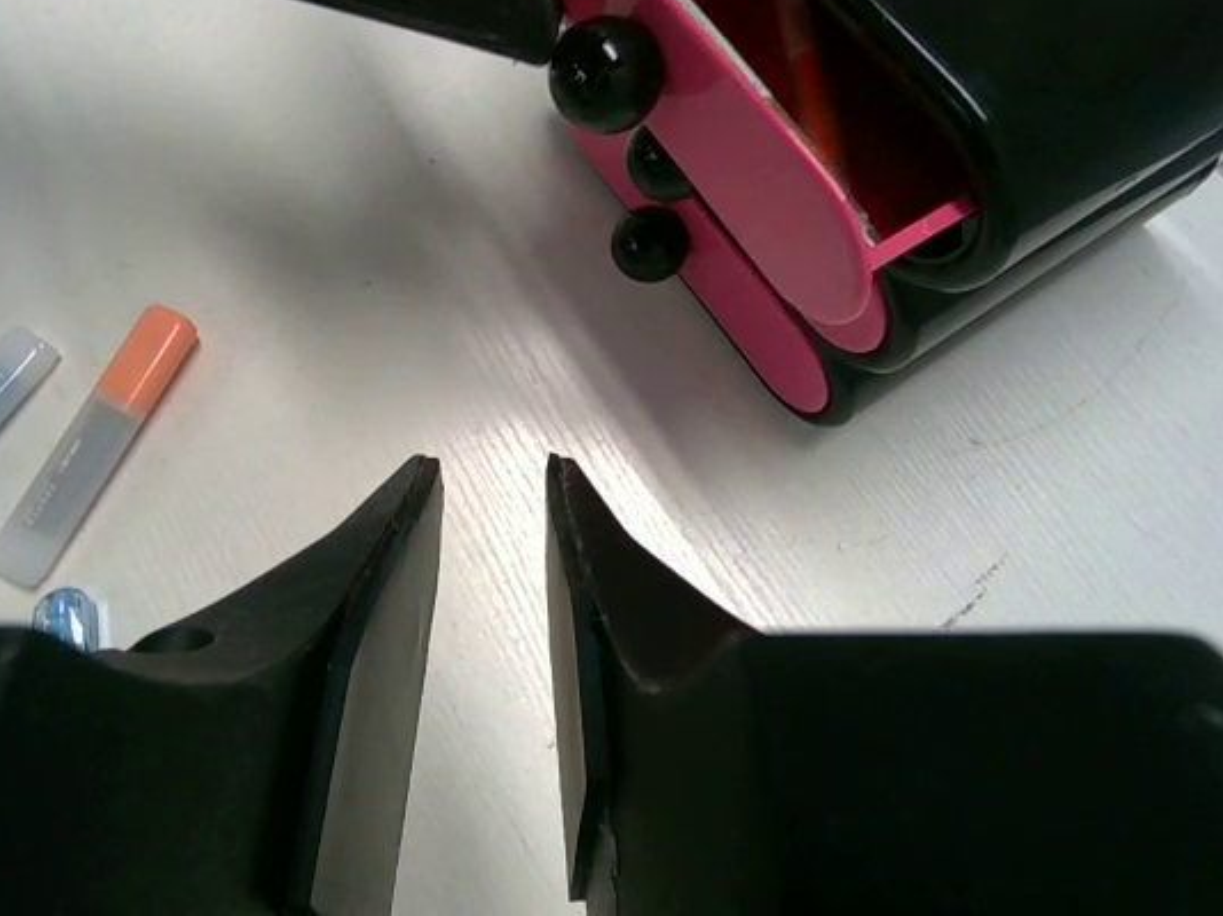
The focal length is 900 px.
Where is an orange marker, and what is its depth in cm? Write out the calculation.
Pixel: (33, 539)
Endpoints: (8, 577), (179, 314)
Span in pixels = √((179 − 8)² + (577 − 314)²) = 314 px
True span ≈ 11.8 cm
Depth = focal length × true span / span in pixels = 900 × 11.8 / 314 = 33.8 cm
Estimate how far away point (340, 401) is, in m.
0.368
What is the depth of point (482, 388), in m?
0.369
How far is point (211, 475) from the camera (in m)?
0.358
